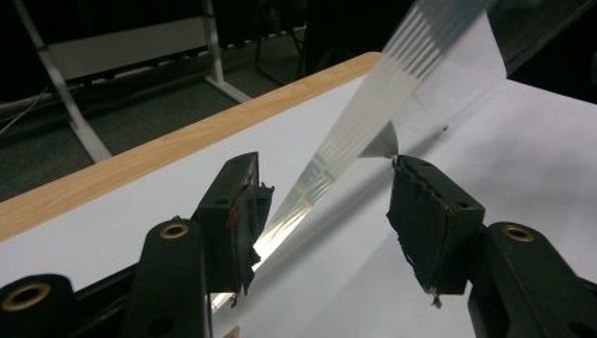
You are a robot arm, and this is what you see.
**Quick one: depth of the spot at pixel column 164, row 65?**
It's about 195.1cm away.

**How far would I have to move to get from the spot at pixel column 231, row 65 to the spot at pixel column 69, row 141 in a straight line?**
Estimated: 109.4cm.

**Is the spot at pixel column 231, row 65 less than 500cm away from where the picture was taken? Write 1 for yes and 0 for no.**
1

